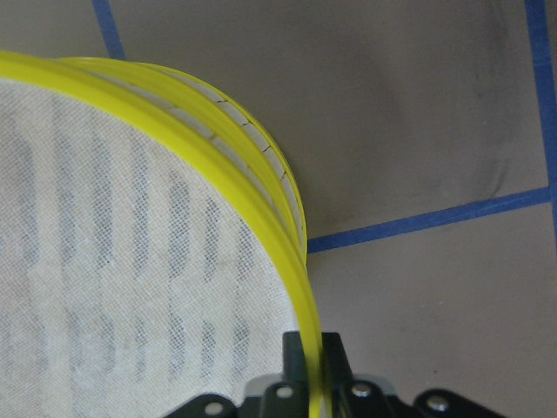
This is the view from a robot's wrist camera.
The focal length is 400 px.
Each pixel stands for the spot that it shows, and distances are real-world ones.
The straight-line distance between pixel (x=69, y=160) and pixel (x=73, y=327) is 7.5 centimetres.
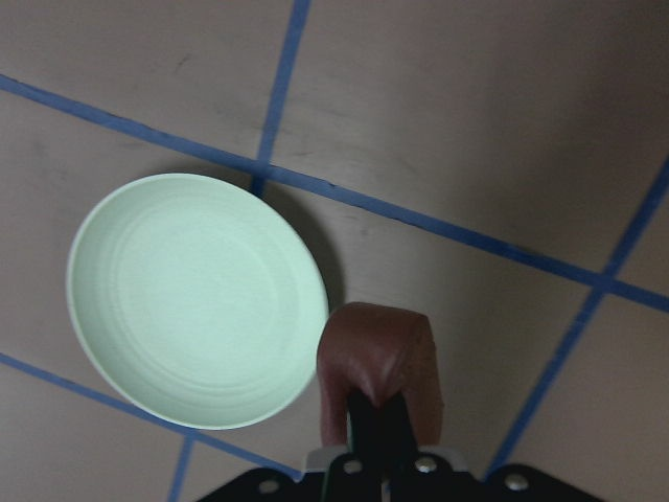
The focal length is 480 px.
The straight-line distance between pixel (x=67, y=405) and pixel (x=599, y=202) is 45.7 centimetres.
